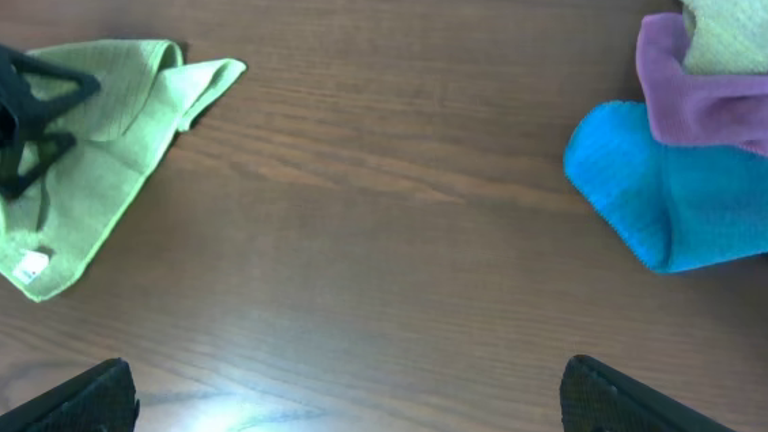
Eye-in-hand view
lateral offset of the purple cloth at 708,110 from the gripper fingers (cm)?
right by 25.6 cm
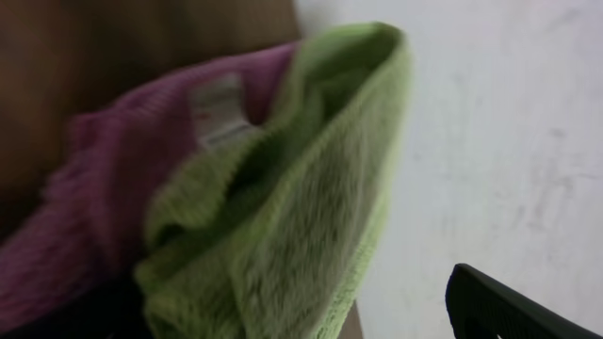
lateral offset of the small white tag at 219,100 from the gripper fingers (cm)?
left by 2.6 cm
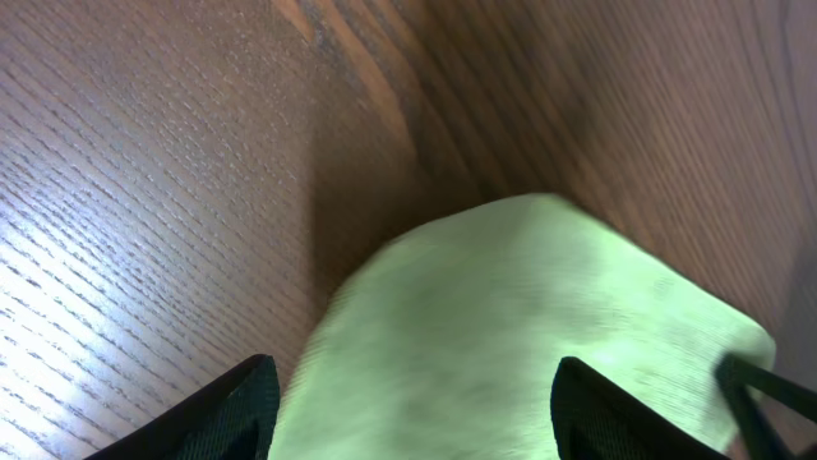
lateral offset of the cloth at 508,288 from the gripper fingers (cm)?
right by 4.9 cm
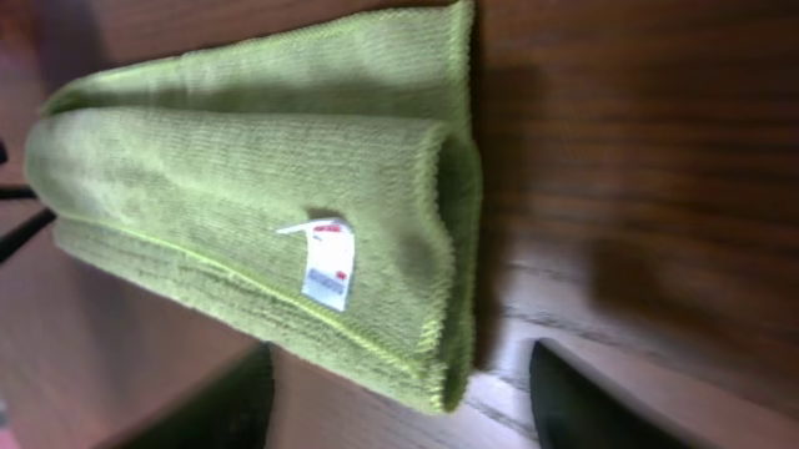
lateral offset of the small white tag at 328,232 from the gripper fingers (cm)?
left by 2.2 cm
